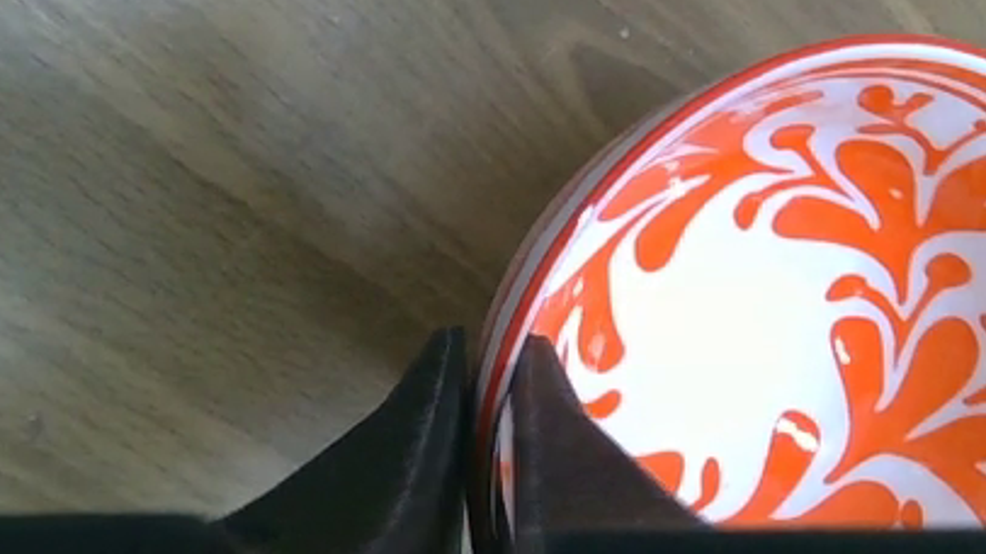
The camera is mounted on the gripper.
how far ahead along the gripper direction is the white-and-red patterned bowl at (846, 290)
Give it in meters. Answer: 0.024 meters
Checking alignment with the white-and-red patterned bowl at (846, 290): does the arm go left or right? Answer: right
